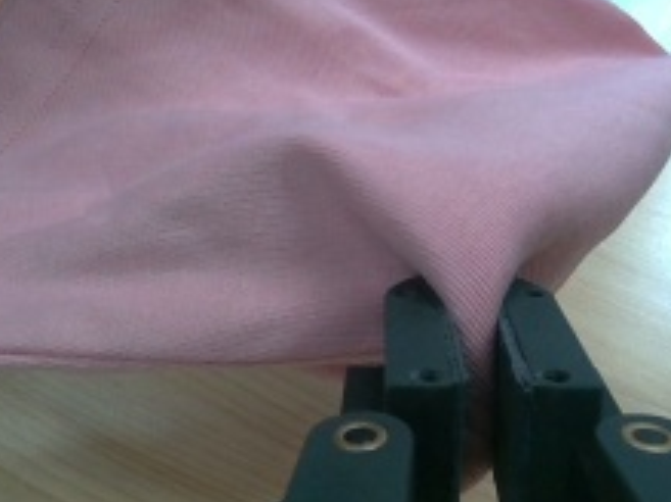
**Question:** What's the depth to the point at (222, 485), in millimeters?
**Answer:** 188 mm

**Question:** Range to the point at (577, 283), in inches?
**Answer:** 10.7 in

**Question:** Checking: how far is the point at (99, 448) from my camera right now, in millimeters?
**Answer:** 196 mm

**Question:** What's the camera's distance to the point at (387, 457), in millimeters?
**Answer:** 64 mm

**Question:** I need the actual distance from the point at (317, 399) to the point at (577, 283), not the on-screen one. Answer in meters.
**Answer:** 0.126 m

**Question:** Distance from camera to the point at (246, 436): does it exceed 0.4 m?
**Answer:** no

